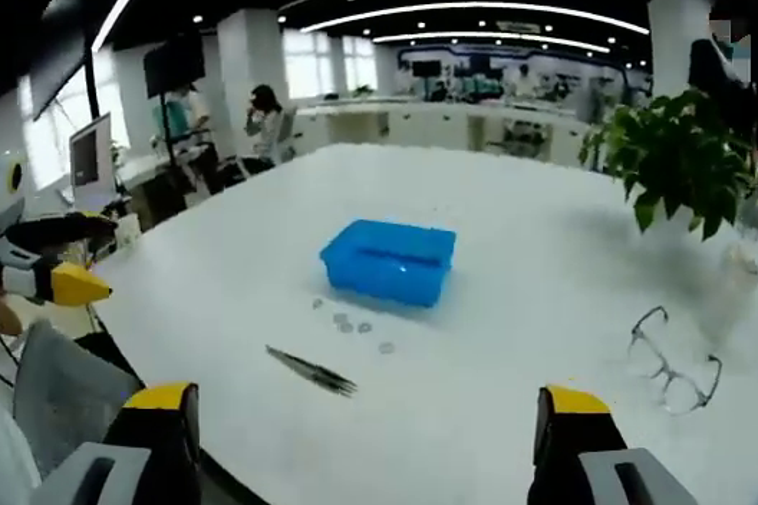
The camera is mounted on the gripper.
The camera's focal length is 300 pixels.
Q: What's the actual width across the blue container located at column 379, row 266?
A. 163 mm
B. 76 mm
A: A
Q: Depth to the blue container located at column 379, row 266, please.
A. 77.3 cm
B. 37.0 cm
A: B
